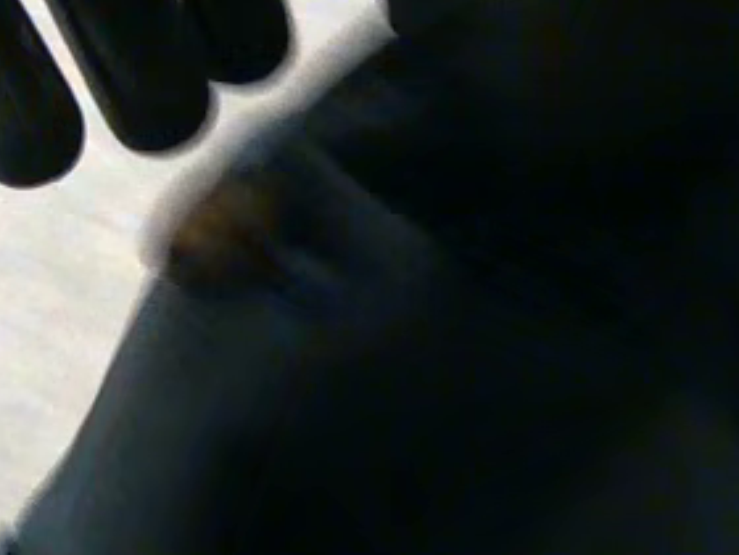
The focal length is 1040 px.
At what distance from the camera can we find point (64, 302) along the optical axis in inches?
25.24

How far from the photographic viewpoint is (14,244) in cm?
62.5

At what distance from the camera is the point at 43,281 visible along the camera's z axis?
2.078ft

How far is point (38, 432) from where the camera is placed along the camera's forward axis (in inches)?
24.04
